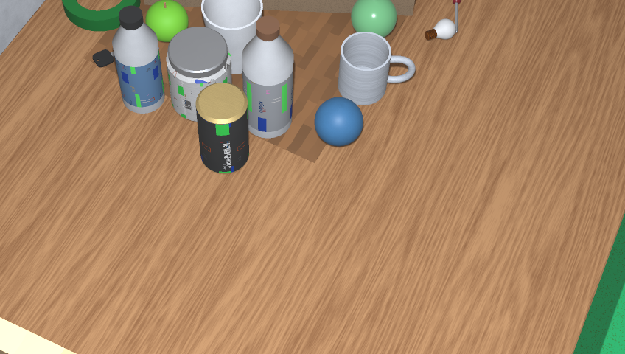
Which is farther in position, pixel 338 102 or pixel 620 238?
pixel 620 238

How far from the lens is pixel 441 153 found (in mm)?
1498

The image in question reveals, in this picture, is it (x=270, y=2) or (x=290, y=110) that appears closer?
(x=290, y=110)

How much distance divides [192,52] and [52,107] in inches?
9.06

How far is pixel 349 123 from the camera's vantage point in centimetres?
145.0

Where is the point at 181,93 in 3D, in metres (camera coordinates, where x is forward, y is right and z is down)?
(1.462, -0.175, -0.112)

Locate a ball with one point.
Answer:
(338, 121)

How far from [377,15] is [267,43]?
0.248 m

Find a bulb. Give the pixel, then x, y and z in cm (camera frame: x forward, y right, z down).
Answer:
(441,30), at (158.8, 18.8, -21.3)

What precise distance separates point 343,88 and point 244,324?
378 mm

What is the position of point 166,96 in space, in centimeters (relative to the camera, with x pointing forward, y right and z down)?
(153.6, -20.6, -11.3)

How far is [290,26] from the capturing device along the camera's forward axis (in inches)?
63.52

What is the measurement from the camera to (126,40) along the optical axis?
1.405 m

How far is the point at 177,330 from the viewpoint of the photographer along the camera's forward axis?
134.2 centimetres

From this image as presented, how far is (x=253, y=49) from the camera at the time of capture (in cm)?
137.8

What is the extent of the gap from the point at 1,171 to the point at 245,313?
39.0 centimetres

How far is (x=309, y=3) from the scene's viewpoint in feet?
5.297

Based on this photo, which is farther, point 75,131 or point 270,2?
point 270,2

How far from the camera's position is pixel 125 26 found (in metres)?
1.387
